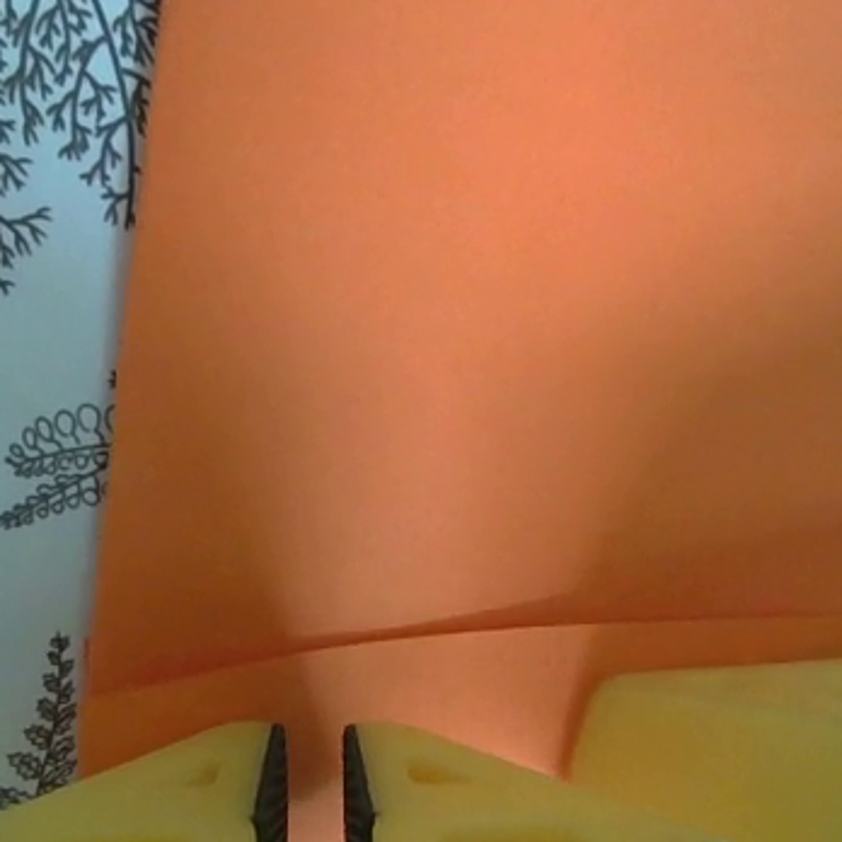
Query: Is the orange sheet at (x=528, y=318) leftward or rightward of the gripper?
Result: right
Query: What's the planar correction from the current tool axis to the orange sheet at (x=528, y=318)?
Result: You'd move 2.4 cm to the right and 3.5 cm up.
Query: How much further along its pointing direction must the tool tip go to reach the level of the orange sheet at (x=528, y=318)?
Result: Still 3.2 cm.
